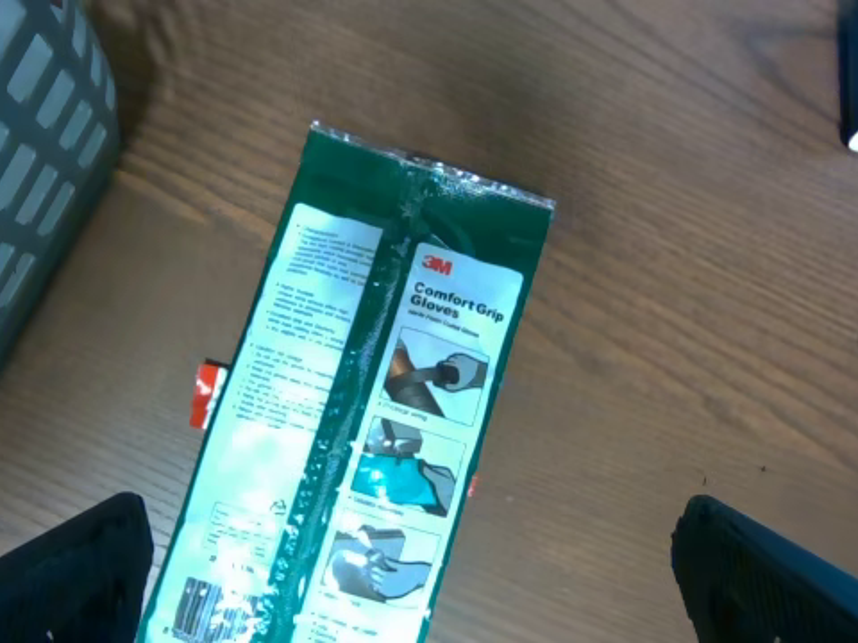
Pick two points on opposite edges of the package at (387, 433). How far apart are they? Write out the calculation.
Physical size ≈ 13.3 cm
Edges: (228, 381), (475, 463)
Size in the image = √((475 - 228)² + (463 - 381)²) = 260 px
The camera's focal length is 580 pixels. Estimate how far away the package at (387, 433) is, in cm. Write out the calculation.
Distance = focal length · physical size / size in the image = 580 · 13.3 / 260 = 29.7 cm
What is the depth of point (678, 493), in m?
0.333
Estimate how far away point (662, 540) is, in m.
0.329
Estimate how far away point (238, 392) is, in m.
0.293
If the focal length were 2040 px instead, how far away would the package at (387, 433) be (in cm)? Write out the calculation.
Distance = focal length · physical size / size in the image = 2040 · 13.3 / 260 = 104.4 cm
